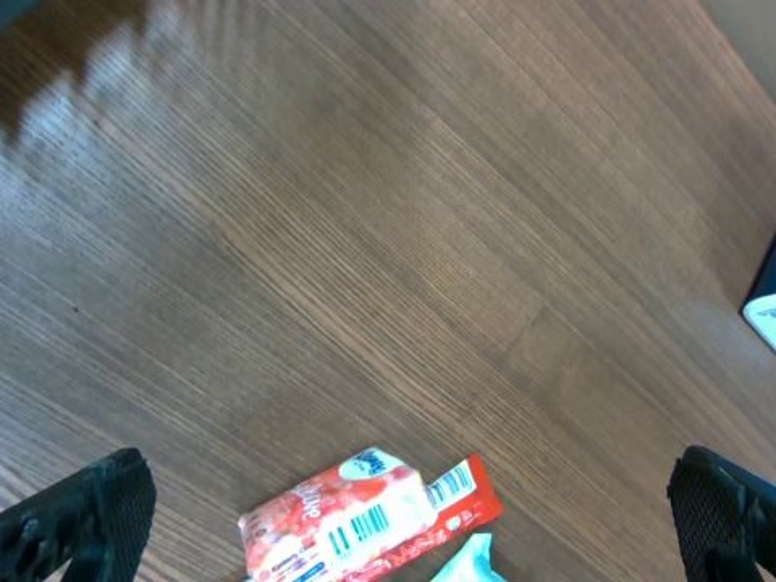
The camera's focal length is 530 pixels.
The horizontal offset in the image from the tool tip to the red packet at [463, 495] is 2.5 cm right.
The red packet at [463, 495] has a depth from the camera of 27.1 cm.
In the eye-in-hand camera, the up/down gap between the gripper's aim and the red packet at [463, 495] is 14.2 cm down.
